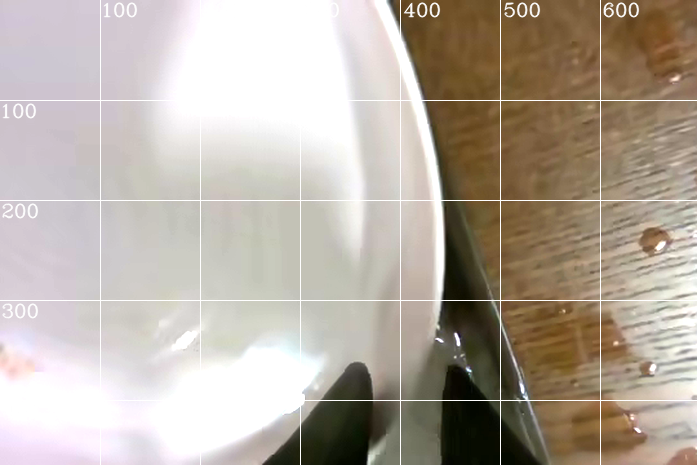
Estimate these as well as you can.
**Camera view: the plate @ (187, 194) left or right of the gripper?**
left

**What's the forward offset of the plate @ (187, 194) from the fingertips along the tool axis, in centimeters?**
3.5

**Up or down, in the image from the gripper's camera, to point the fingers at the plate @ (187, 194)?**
up

